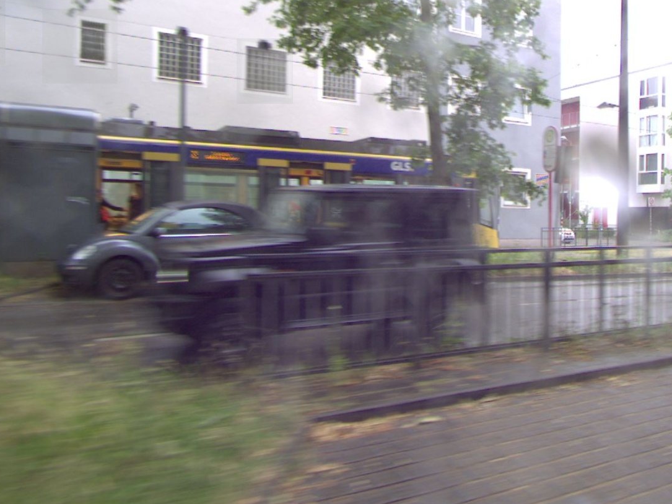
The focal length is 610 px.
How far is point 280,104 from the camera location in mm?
23199

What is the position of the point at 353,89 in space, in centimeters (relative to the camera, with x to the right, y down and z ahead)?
(72, -629, 2434)

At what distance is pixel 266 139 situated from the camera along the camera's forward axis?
49.6 feet

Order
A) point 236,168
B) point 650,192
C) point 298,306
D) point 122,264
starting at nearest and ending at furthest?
1. point 298,306
2. point 122,264
3. point 236,168
4. point 650,192

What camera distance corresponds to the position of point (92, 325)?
987 centimetres

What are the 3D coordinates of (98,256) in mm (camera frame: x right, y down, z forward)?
(-3500, 35, 9809)

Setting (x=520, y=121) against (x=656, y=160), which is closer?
(x=520, y=121)

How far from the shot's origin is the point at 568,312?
5.68m

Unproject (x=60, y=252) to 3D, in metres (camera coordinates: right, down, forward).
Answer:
(-4.77, -0.02, 11.62)

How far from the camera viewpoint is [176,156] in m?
14.2

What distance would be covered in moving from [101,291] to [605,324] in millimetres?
7342

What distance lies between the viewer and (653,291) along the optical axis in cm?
609

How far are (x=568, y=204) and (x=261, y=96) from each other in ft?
127

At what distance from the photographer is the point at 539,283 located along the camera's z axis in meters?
5.55

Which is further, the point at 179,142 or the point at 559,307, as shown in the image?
the point at 179,142

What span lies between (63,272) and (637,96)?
44.2 metres

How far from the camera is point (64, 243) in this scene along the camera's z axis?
10280 mm

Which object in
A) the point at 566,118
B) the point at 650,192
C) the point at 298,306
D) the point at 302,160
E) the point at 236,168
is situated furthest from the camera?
the point at 566,118

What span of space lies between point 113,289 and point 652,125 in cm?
4299

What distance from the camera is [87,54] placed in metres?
20.8

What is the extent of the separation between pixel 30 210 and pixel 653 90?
4289cm

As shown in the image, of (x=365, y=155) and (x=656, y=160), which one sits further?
(x=656, y=160)

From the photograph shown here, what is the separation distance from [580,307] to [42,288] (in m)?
8.44
